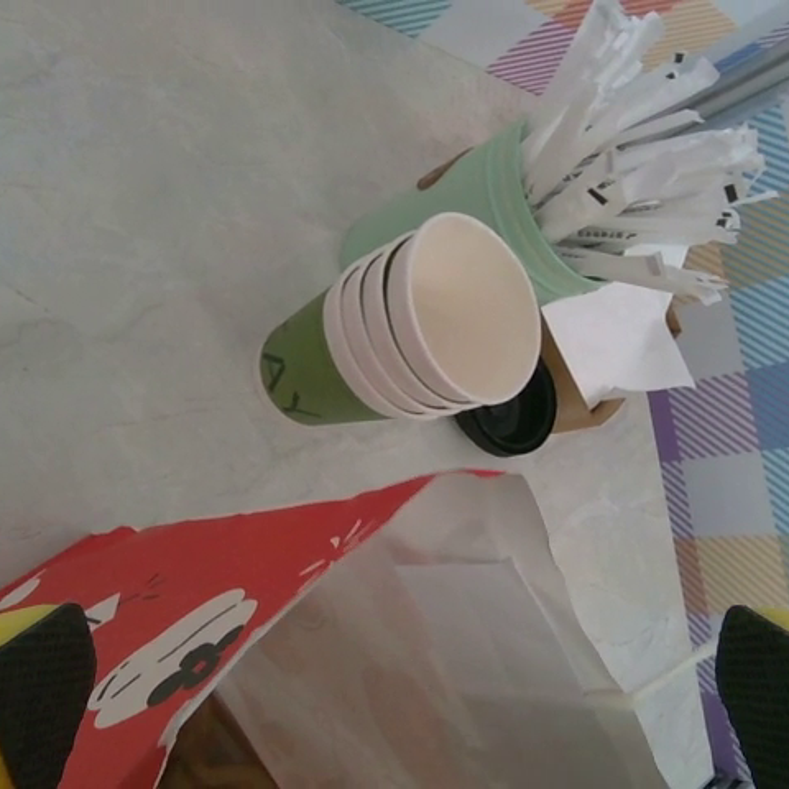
If the picture were reflected across its vertical centre line, is the green cup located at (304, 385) then to the right or left of the black lid?
A: left B: right
Answer:
B
Suppose you skip the green cup except when it is nearer the camera than the black lid. Do you skip the green cup?
A: no B: yes
Answer:
A
In a left-right flipped copy of this picture, which side would the green cup be on relative to the black lid, left or right?
A: right B: left
Answer:
A
